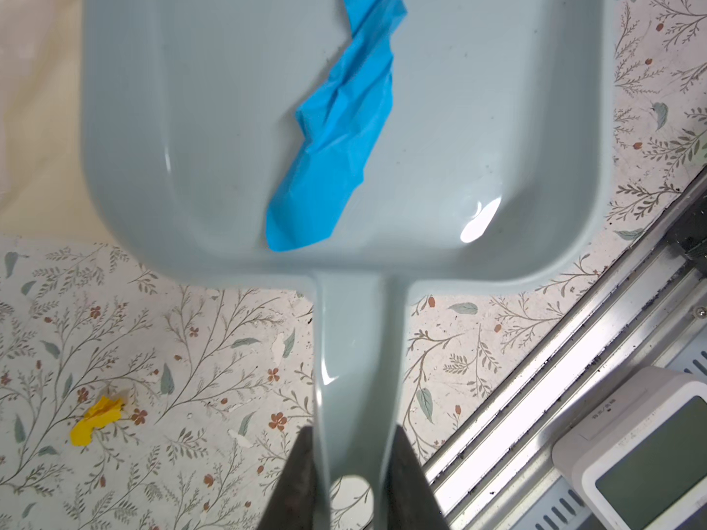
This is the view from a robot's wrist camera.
the spot at pixel (529,529) camera range (cm)	32.6
the spot at pixel (444,488) observed depth (cm)	33.8
the spot at pixel (247,170) distance from lens (cm)	9.4
camera range to the spot at pixel (0,332) (cm)	40.5
